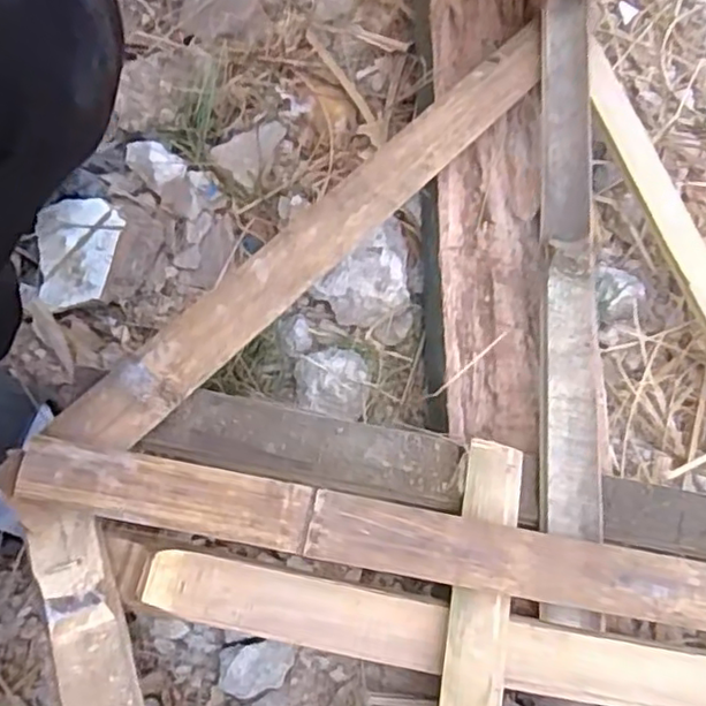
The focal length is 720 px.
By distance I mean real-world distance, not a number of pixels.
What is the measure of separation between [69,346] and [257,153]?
20.6cm

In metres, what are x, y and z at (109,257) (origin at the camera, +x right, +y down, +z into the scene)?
(-0.178, -0.071, 0.532)

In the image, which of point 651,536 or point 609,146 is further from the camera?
point 609,146

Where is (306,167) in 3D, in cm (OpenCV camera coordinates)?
(-3.6, -14.9, 57.1)

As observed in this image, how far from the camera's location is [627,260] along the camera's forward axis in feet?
1.820

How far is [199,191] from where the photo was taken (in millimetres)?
554

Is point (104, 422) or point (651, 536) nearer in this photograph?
point (104, 422)

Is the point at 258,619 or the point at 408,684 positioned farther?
the point at 408,684

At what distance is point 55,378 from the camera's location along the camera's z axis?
519mm

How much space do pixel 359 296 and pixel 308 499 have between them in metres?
0.182

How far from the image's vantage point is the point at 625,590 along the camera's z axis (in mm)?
380

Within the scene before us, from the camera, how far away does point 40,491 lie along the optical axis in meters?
0.356

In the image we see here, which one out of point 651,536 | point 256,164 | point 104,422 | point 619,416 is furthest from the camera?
point 256,164

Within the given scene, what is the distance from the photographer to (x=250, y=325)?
1.345 feet

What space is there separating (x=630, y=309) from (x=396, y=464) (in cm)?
23.3

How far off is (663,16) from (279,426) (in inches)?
20.91

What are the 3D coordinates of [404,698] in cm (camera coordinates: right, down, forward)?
(3.2, 21.0, 44.0)

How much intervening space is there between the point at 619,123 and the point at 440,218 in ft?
0.548

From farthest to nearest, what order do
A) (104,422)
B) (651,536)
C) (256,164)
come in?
(256,164) → (651,536) → (104,422)

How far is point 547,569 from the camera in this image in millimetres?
380

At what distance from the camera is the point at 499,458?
1.350ft

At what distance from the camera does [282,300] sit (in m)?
0.418

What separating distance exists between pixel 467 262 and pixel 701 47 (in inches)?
13.65
